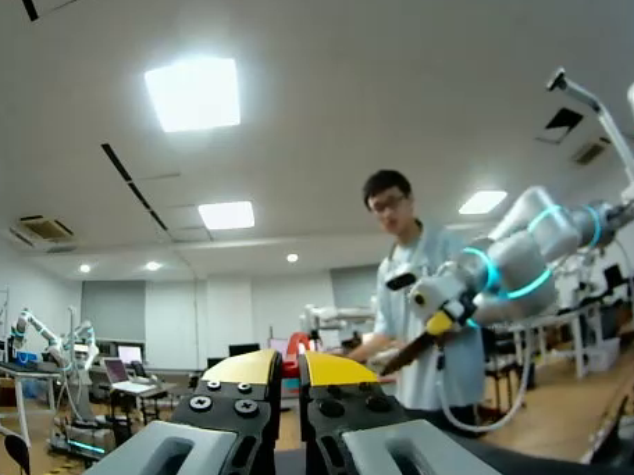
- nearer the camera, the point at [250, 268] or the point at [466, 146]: The point at [466, 146]
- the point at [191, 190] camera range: 2.7 m
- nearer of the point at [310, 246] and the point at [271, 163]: The point at [271, 163]
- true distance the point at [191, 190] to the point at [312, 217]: 1.6 m
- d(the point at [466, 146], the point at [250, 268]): 3.7 m
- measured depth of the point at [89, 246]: 3.4 m
